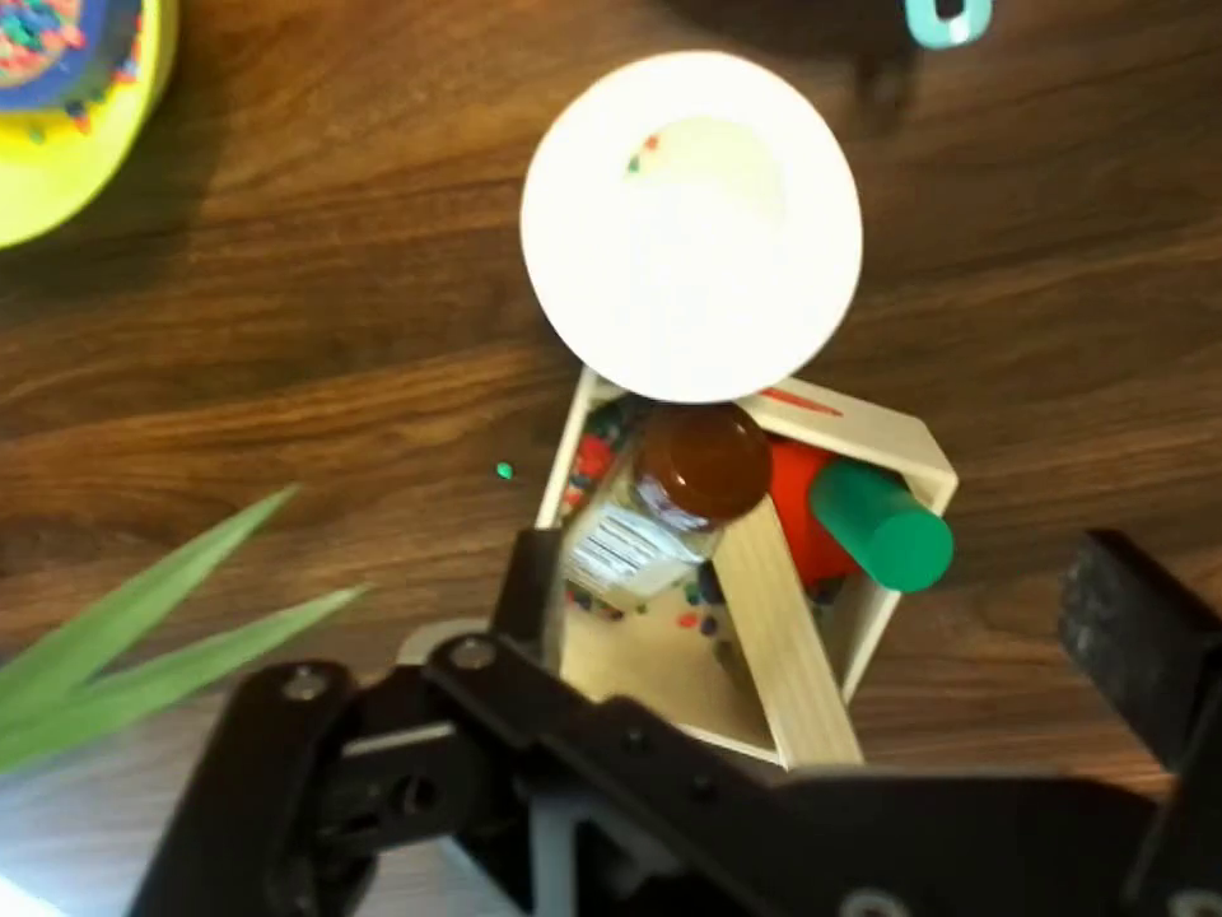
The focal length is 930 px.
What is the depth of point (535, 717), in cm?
9.9
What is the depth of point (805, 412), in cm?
32.9
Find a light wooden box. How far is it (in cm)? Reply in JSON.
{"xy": [633, 657], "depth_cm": 37.8}
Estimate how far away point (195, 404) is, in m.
0.40
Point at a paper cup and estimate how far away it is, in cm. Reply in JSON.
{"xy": [689, 192], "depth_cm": 24.6}
